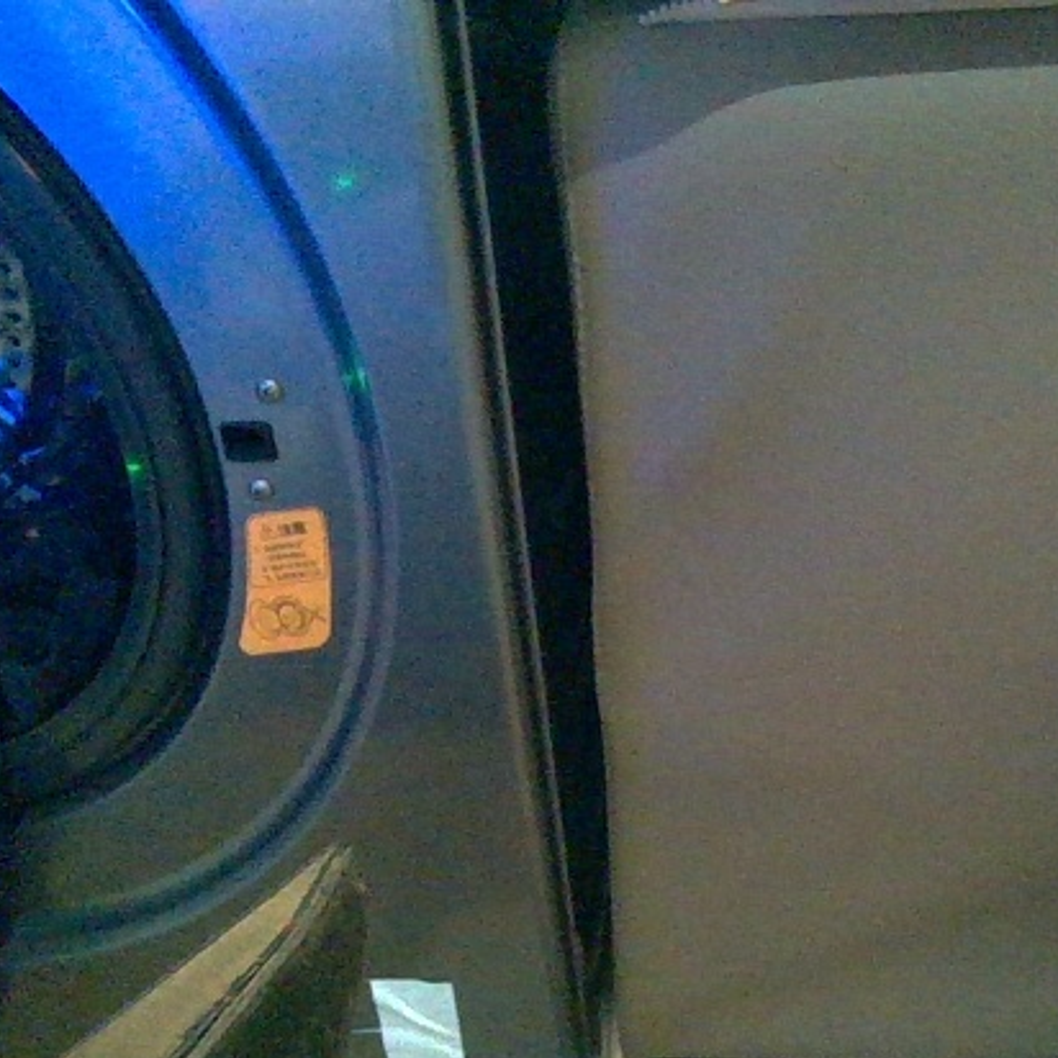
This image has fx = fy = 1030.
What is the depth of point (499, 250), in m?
0.357
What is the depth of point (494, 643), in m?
0.415
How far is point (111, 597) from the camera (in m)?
0.426
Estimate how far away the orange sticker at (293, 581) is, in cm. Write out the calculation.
Physical size ≈ 3.4 cm
Endpoints: (247, 581), (329, 581)
Size in pixels = 329 - 247 = 82 px
Depth = focal length · physical size / size in pixels = 1030 · 3.4 / 82 = 42.7 cm
